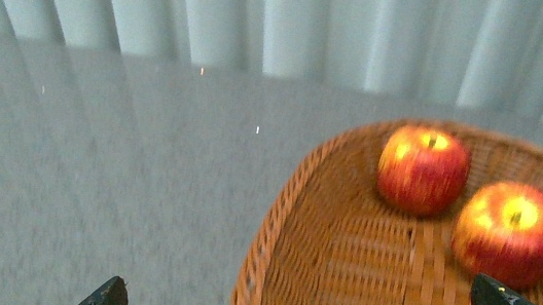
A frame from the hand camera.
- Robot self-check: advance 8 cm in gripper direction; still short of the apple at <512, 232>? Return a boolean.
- true
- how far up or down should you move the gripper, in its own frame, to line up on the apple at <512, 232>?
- For the arm to point straight at the apple at <512, 232>, its up/down shift in the end effector's frame is 8.2 cm down.
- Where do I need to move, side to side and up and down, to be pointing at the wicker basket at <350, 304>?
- Correction is 5.9 cm to the right and 14.3 cm down.
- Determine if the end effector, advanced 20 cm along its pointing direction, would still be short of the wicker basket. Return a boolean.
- false
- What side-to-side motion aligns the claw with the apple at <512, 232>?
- Around 15.7 cm to the right.
